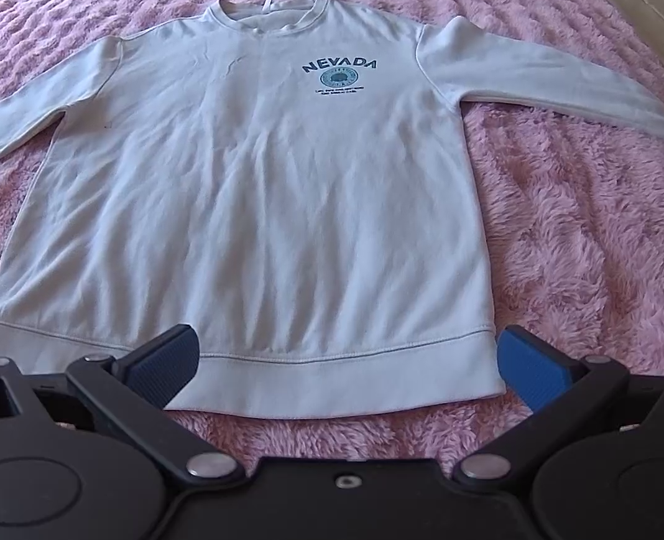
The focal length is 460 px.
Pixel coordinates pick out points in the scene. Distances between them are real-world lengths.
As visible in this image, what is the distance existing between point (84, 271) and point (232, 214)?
0.156m

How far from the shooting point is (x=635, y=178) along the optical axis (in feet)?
1.356

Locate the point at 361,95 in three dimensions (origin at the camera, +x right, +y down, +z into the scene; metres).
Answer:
(0.035, -0.208, 0.523)

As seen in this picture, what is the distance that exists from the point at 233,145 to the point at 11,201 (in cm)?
28.4

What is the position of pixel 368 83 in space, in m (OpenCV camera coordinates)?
(0.045, -0.230, 0.536)

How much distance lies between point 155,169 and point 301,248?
0.192m

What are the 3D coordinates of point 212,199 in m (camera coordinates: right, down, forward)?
(-0.117, -0.068, 0.438)

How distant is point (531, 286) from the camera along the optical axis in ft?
1.201

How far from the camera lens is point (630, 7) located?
85.5 cm

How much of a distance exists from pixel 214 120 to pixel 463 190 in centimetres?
29.1

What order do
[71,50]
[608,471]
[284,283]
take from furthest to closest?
[71,50], [284,283], [608,471]

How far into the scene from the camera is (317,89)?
533mm

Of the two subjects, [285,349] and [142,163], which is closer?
[285,349]

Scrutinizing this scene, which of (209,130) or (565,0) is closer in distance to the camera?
(209,130)

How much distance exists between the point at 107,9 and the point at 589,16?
93.8 cm

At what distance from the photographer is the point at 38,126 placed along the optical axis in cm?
49.5

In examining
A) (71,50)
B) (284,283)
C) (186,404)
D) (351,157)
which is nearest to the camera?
(186,404)

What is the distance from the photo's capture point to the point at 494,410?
307 mm

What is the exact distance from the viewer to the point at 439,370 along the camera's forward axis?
1.083 feet

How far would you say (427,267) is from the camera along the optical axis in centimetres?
38.6

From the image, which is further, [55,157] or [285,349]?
[55,157]

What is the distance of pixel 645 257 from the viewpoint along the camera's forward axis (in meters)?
0.362

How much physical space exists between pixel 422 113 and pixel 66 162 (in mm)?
428
